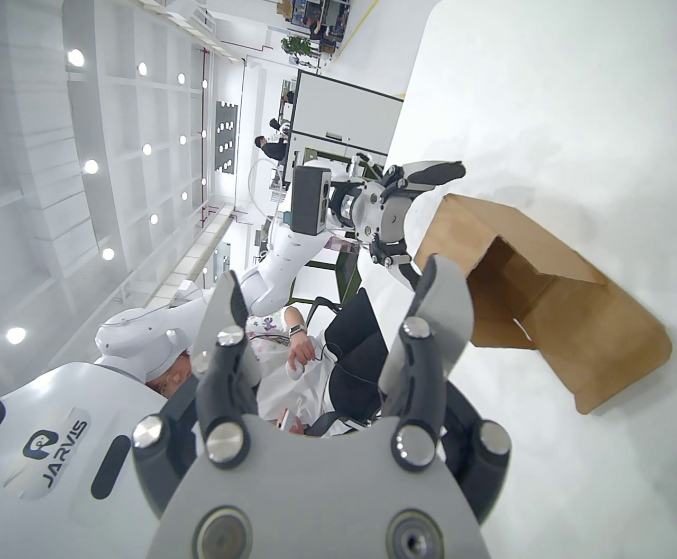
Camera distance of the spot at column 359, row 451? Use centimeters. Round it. It's roughly 6 centimeters from the lens.
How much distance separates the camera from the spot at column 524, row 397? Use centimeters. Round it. Approximately 21 centimeters.
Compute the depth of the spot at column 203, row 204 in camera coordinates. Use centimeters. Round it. It's roughly 640 centimeters from the lens.
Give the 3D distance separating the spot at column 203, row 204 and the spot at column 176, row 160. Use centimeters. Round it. Best guess: 118 centimeters.
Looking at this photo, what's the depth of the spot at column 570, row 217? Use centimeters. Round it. That's 19 centimeters.
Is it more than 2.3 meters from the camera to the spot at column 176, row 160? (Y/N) Y
